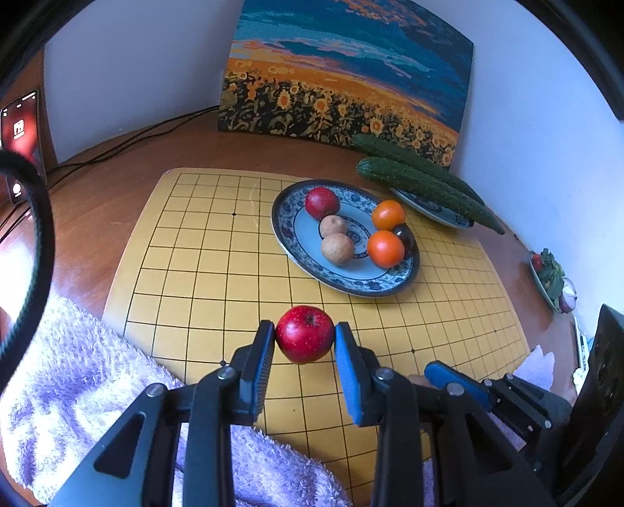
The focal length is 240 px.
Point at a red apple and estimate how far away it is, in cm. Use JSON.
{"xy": [304, 331], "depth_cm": 10.7}
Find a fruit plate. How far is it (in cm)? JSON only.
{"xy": [295, 229], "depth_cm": 20.9}
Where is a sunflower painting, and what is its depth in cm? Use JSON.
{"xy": [326, 71], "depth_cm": 29.6}
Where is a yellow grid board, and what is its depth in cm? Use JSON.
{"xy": [204, 268], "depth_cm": 16.9}
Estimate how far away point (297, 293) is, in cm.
17.6
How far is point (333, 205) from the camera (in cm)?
20.9
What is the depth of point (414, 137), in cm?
38.8
